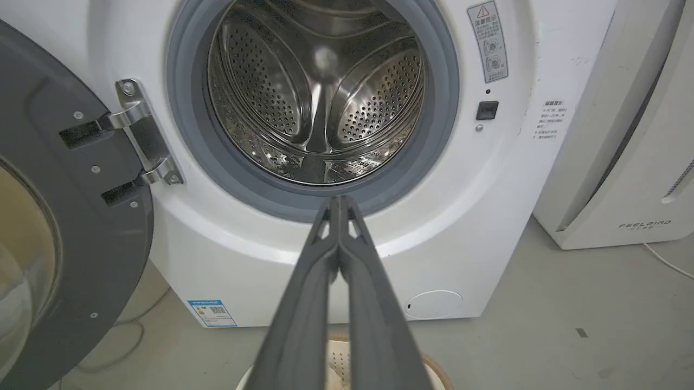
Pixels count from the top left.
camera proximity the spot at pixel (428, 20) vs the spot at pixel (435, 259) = spot at pixel (428, 20)
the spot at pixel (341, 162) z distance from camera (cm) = 46
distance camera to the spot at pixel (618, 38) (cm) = 48
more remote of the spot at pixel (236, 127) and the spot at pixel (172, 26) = spot at pixel (236, 127)
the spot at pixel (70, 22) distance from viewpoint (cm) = 24
